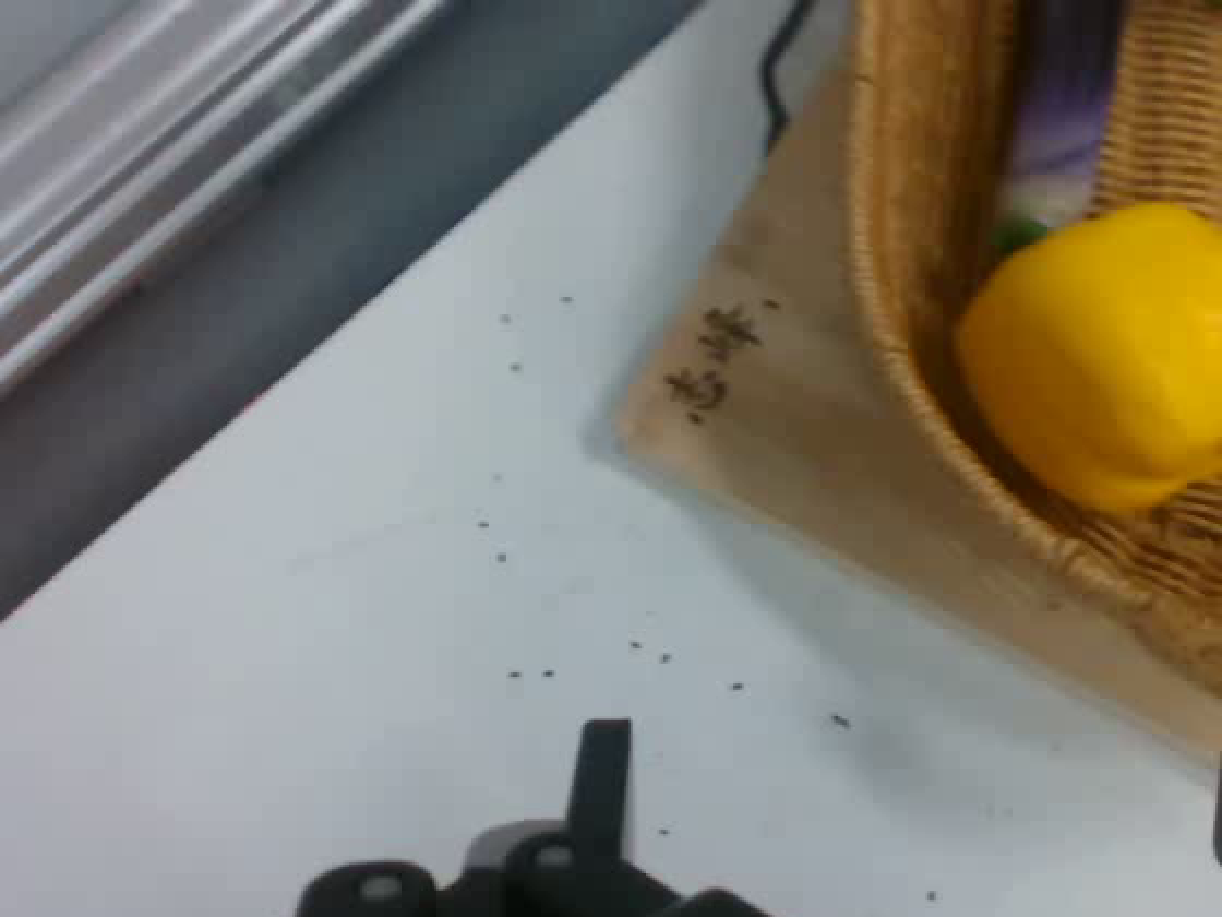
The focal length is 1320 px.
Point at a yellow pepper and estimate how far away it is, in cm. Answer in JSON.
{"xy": [1129, 356], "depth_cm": 35.1}
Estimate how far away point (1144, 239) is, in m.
0.360
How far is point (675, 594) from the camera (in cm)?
40.7
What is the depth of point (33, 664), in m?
0.419
